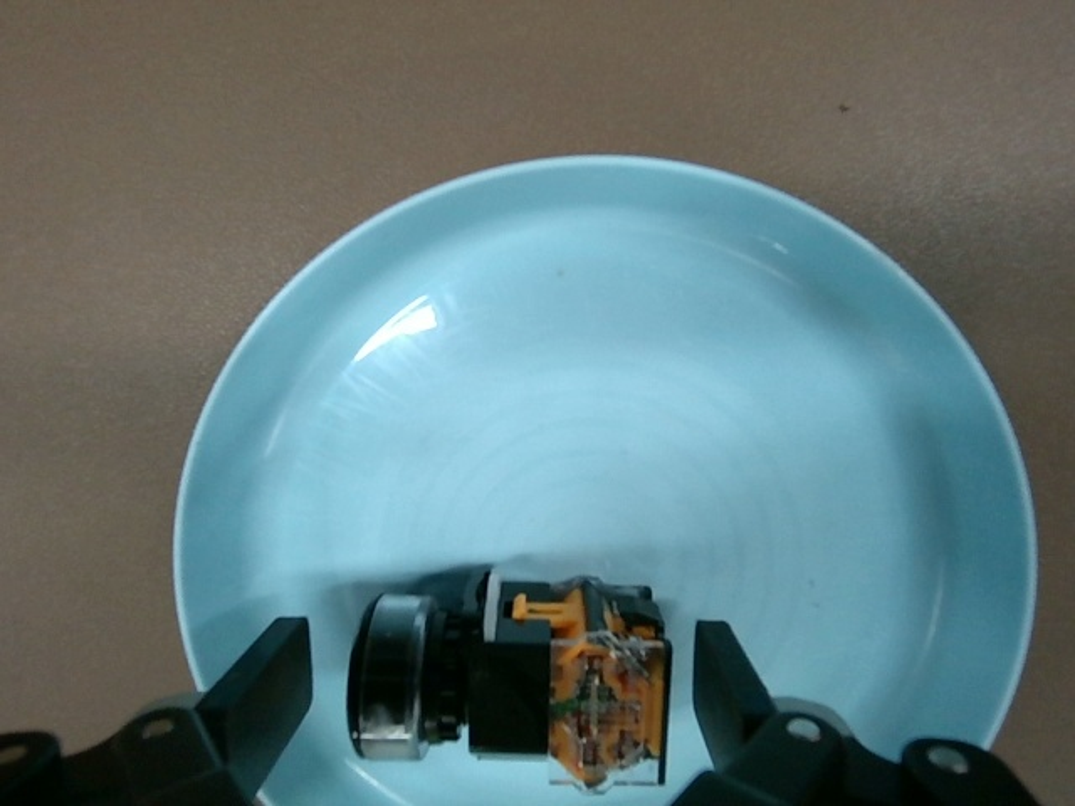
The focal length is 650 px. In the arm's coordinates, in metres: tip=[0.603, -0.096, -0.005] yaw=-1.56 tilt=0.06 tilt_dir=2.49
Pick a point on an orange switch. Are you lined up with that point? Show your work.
Orange switch: pixel (571, 689)
Spot straight below the gripper: (502, 656)
Gap right in the image ≈ 0.018 m
Gap up in the image ≈ 0.008 m, after correcting for the viewing angle (in raw pixels, the point is below the landing spot)
Image right, in the arm's axes = (cos(yaw), sin(yaw)) = (cos(-1.56), sin(-1.56)) = (0.011, -1.000)
Image up, in the arm's axes = (-sin(yaw), cos(yaw)) = (1.000, 0.011)
Move = gap right · image right + gap up · image up = 0.018 · (0.011, -1.000) + 0.008 · (1.000, 0.011) = (0.008, -0.018) m
Goal = tip + move = (0.603, -0.096) + (0.008, -0.018) = (0.611, -0.114) m
Distance to move = √(0.008² + (-0.018)²) = 0.01970 m
Lined up (within 0.02 m)? 0.01970 < 0.02, so yes
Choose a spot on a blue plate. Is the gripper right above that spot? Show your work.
Blue plate: pixel (672, 387)
Spot straight below the gripper: (502, 656)
Gap right in the image ≈ 0.042 m
Gap up in the image ≈ 0.069 m
Image right, in the arm's axes = (cos(yaw), sin(yaw)) = (cos(-1.56), sin(-1.56)) = (0.011, -1.000)
Image up, in the arm's axes = (-sin(yaw), cos(yaw)) = (1.000, 0.011)
Move = gap right · image right + gap up · image up = 0.042 · (0.011, -1.000) + 0.069 · (1.000, 0.011) = (0.069, -0.041) m
Goal = tip + move = (0.603, -0.096) + (0.069, -0.041) = (0.672, -0.137) m
Distance to move = √(0.069² + (-0.041)²) = 0.080 m
Lined up (within 0.02 m)? 0.080 ≥ 0.02, so no
